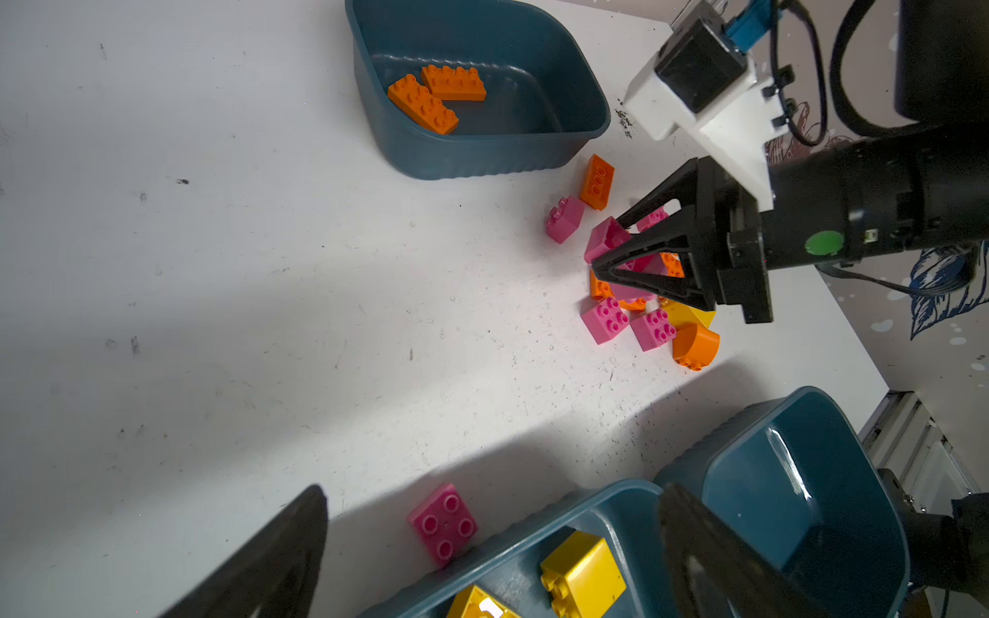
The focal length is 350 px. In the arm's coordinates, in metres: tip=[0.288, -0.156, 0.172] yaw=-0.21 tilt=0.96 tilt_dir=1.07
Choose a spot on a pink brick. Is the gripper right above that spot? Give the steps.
Pink brick: at (444, 524)
Where the gripper would land: (395, 487)
Offset right in the picture: about 0.029 m
Offset up in the picture: about -0.019 m
Picture right, in the arm's axes = (cos(yaw), sin(yaw)) = (cos(-0.21), sin(-0.21)) = (0.978, -0.208)
Picture up, in the arm's axes = (-sin(yaw), cos(yaw)) = (0.208, 0.978)
Move = offset right * picture right + offset up * picture up = 0.029 * (0.978, -0.208) + (-0.019) * (0.208, 0.978) = (0.024, -0.025) m
New position = tip + move = (0.288, -0.156) + (0.024, -0.025) = (0.312, -0.181) m
Distance to move = sqrt(0.024^2 + (-0.025)^2) = 0.035 m
Lined up (within 0.02 m)? 0.035 >= 0.02, so no
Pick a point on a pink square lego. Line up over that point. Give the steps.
Pink square lego: at (564, 217)
Where the gripper would land: (395, 487)
Offset right in the picture: about 0.128 m
Offset up in the picture: about 0.213 m
Picture right, in the arm's axes = (cos(yaw), sin(yaw)) = (cos(-0.21), sin(-0.21)) = (0.978, -0.208)
Picture up, in the arm's axes = (-sin(yaw), cos(yaw)) = (0.208, 0.978)
Move = offset right * picture right + offset up * picture up = 0.128 * (0.978, -0.208) + 0.213 * (0.208, 0.978) = (0.169, 0.182) m
New position = tip + move = (0.288, -0.156) + (0.169, 0.182) = (0.457, 0.026) m
Distance to move = sqrt(0.169^2 + 0.182^2) = 0.248 m
Already lined up (within 0.02 m)? 0.248 >= 0.02, so no
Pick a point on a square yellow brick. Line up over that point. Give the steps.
Square yellow brick: at (582, 580)
Where the gripper would land: (395, 487)
Offset right in the picture: about 0.117 m
Offset up in the picture: about -0.051 m
Picture right, in the arm's axes = (cos(yaw), sin(yaw)) = (cos(-0.21), sin(-0.21)) = (0.978, -0.208)
Picture up, in the arm's axes = (-sin(yaw), cos(yaw)) = (0.208, 0.978)
Move = offset right * picture right + offset up * picture up = 0.117 * (0.978, -0.208) + (-0.051) * (0.208, 0.978) = (0.104, -0.074) m
New position = tip + move = (0.288, -0.156) + (0.104, -0.074) = (0.392, -0.230) m
Distance to move = sqrt(0.104^2 + (-0.074)^2) = 0.128 m
Already lined up (within 0.02 m)? 0.128 >= 0.02, so no
